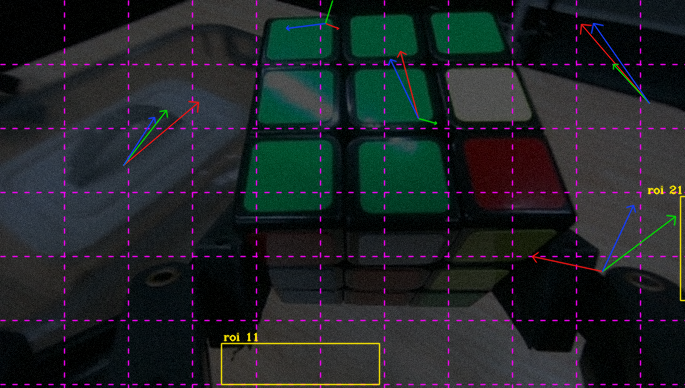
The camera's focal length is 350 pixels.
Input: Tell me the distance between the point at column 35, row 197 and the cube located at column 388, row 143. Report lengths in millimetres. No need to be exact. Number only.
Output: 396
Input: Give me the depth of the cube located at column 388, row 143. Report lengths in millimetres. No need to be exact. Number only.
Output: 71
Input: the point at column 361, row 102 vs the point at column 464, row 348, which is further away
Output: point at column 464, row 348
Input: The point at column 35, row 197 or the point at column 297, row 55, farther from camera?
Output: point at column 35, row 197
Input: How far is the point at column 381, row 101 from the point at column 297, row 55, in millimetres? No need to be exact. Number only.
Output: 24
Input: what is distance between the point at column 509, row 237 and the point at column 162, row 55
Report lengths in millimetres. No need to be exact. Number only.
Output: 310
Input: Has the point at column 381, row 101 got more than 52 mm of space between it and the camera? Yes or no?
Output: Yes.
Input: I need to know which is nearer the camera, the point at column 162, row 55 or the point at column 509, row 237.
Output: point at column 509, row 237
